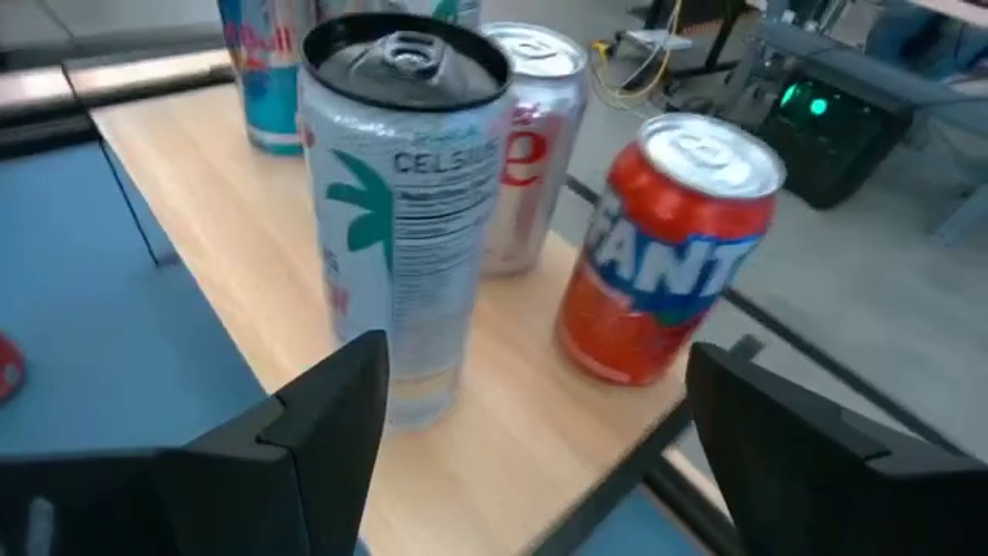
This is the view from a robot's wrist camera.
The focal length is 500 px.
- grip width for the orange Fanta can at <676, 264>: 61 mm.
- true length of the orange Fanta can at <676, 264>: 125 mm.
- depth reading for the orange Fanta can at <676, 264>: 186 mm.
